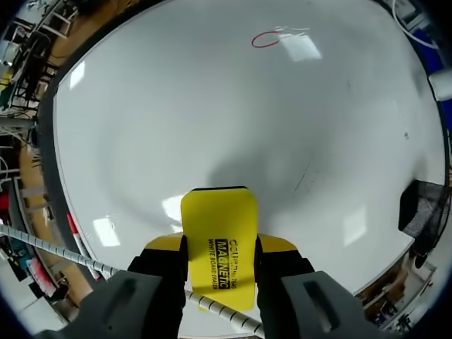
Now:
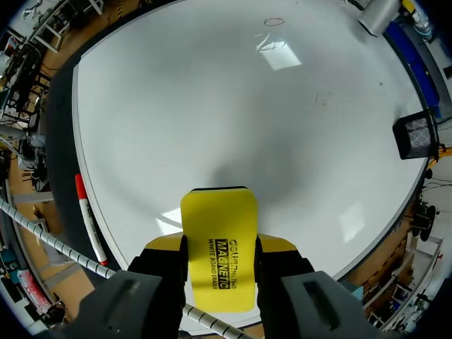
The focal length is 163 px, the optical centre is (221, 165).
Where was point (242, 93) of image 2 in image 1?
[197, 173]
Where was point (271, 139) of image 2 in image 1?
hidden
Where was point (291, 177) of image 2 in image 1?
hidden
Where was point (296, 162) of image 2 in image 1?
hidden
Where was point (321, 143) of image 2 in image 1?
[289, 236]
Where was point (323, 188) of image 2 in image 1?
hidden
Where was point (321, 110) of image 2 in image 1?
[303, 196]
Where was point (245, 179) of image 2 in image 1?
hidden
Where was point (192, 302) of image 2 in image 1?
hidden
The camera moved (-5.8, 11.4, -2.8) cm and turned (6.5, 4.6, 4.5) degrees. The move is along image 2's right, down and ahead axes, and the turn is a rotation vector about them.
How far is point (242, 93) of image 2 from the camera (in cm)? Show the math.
Same point in image 1: (197, 173)
Lens distortion: too large to triangulate
Depth by eye ≈ 17.9 cm
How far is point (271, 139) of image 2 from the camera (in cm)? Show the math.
Same point in image 1: hidden, so can't triangulate
Depth by eye ≈ 17.5 cm
